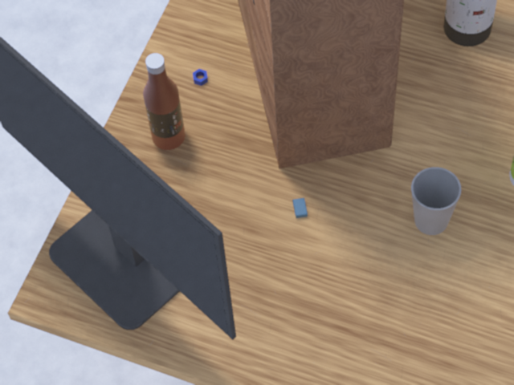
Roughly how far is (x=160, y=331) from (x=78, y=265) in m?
0.184

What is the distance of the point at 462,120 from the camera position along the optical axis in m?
2.404

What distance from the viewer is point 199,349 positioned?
220.9 cm

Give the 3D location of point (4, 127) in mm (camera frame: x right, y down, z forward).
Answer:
(-423, -110, 2274)

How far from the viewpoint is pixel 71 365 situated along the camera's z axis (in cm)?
318.1

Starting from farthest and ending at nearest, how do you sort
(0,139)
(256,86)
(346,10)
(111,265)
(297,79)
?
(0,139)
(256,86)
(111,265)
(297,79)
(346,10)

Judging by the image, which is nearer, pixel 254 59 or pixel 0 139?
pixel 254 59

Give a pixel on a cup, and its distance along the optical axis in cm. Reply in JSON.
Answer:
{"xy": [434, 195], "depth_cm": 229.1}

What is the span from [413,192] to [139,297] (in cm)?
48.3

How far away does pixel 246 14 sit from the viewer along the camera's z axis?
2533 millimetres

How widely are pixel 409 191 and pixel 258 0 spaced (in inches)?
16.74

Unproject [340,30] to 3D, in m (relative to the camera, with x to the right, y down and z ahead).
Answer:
(0.126, -0.246, 2.052)

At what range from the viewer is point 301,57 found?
2.093 m

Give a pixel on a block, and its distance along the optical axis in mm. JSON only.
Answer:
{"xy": [299, 208], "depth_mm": 2318}

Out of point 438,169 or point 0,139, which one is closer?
point 438,169

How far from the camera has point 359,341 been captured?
220.5 centimetres

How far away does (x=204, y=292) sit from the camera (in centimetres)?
201.7

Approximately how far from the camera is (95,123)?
73.88 inches

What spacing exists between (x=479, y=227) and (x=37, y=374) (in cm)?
130.1
